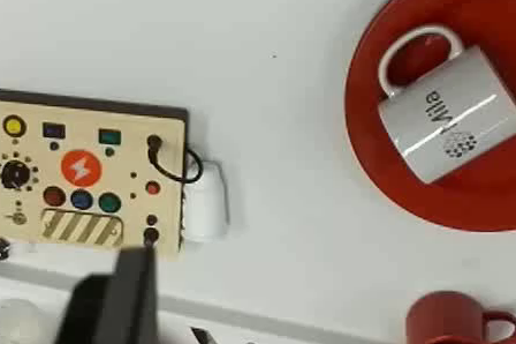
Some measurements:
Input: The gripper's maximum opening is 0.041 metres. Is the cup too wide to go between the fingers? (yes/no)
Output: yes
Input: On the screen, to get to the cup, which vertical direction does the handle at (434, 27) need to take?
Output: down
